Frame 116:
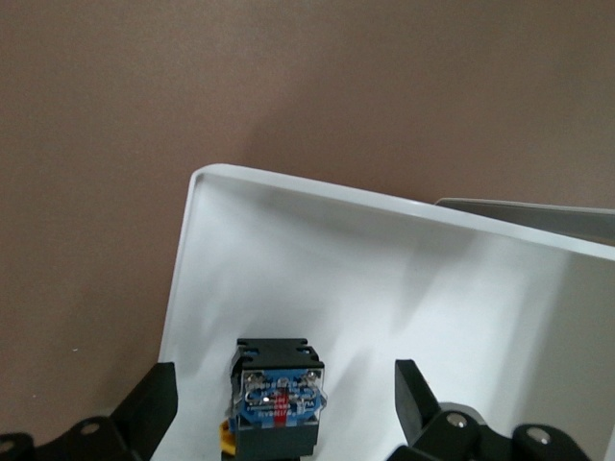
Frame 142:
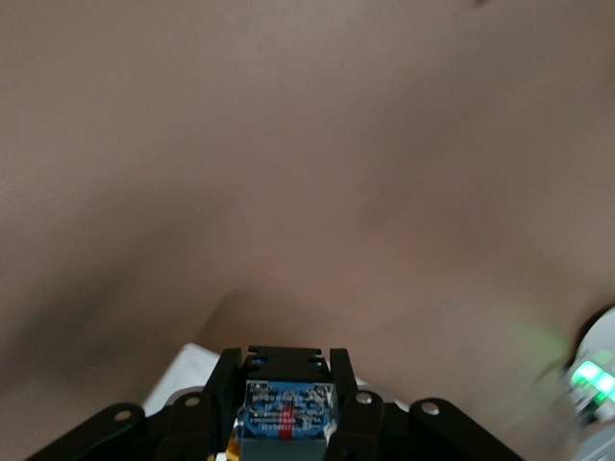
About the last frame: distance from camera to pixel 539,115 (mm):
455
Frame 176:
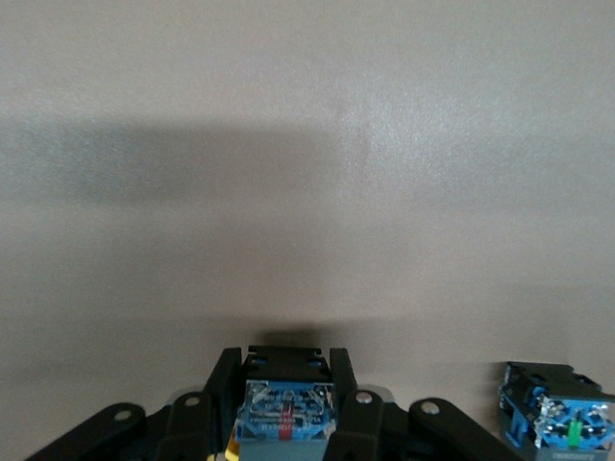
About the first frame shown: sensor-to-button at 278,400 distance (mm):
141
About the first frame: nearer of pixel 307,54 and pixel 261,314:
pixel 261,314
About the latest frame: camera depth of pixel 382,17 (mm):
141
